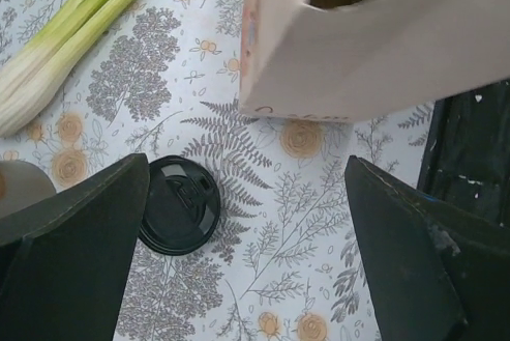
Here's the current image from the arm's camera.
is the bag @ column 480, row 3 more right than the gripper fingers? Yep.
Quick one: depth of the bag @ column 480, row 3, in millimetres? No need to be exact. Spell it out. One hundred twenty-seven millimetres.
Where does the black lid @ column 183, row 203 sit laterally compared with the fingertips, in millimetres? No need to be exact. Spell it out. Sixty-three millimetres left.
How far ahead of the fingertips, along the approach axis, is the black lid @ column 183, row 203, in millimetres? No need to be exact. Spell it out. One hundred one millimetres.
